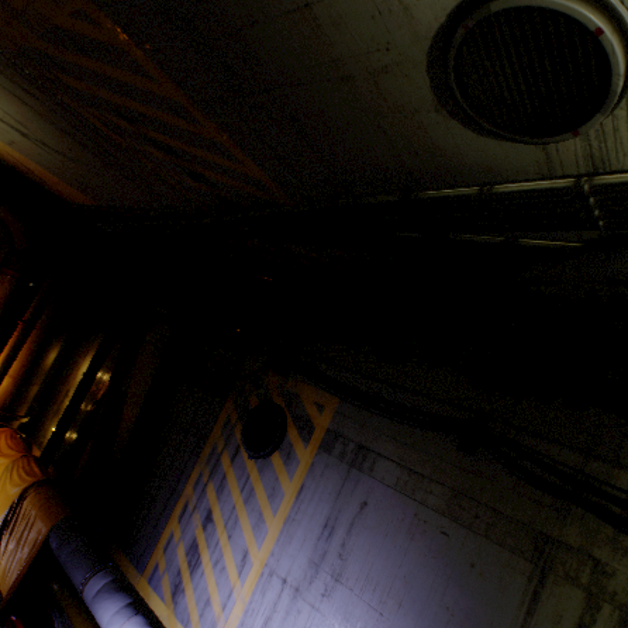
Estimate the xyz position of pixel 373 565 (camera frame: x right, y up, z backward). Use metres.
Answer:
(0.66, -2.76, -4.60)

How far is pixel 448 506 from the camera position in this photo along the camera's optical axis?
4417 mm

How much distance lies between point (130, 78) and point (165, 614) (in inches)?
255

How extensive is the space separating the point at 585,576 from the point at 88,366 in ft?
31.9

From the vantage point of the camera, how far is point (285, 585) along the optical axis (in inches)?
202

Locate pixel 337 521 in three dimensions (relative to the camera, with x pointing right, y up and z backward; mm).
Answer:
(287, -2489, -5098)

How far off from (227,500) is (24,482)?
144 inches

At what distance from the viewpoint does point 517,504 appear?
4039mm

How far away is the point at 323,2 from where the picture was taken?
240 centimetres

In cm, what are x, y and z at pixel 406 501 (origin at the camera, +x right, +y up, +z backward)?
(103, -209, -471)

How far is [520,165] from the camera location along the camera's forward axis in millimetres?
2728

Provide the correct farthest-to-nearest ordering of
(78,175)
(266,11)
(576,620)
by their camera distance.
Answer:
(78,175), (576,620), (266,11)

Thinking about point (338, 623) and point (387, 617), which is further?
point (338, 623)

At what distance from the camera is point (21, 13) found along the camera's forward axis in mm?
3928

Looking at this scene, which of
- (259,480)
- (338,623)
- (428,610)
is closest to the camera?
(428,610)

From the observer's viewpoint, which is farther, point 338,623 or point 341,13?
point 338,623

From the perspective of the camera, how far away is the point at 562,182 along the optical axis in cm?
253

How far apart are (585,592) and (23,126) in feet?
27.8

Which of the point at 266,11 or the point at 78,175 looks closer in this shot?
the point at 266,11

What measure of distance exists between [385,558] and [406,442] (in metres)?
1.27

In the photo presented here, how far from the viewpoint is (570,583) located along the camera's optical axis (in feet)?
11.5

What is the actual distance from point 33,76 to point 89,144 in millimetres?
1161

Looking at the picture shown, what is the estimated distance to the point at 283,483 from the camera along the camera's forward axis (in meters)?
5.81
